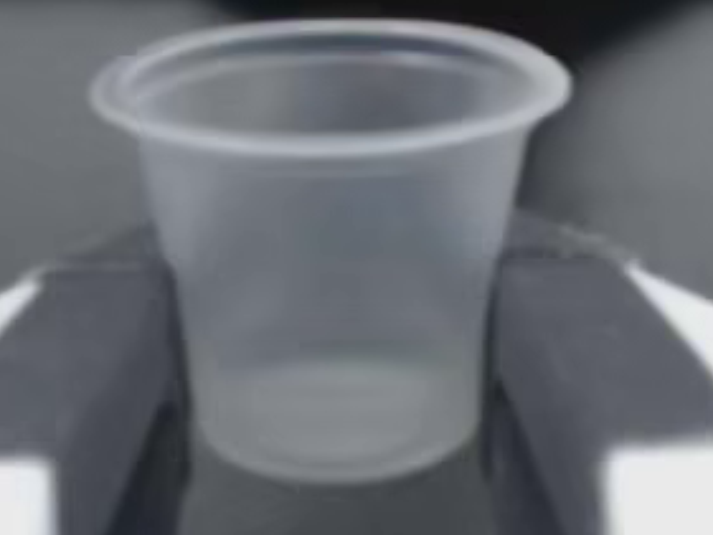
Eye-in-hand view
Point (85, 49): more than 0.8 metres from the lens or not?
No

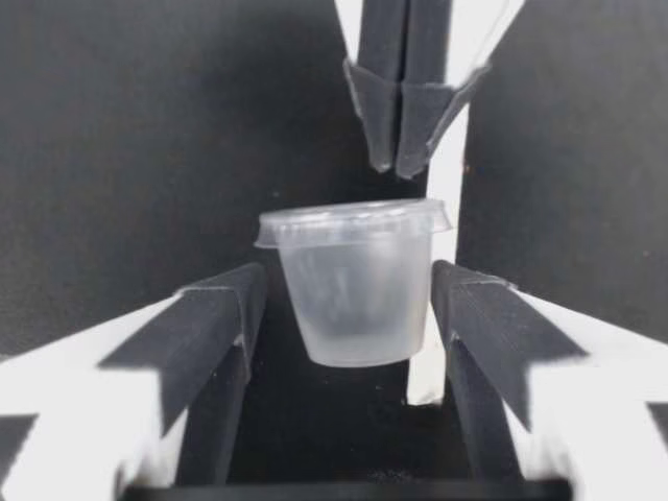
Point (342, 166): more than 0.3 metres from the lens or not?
No

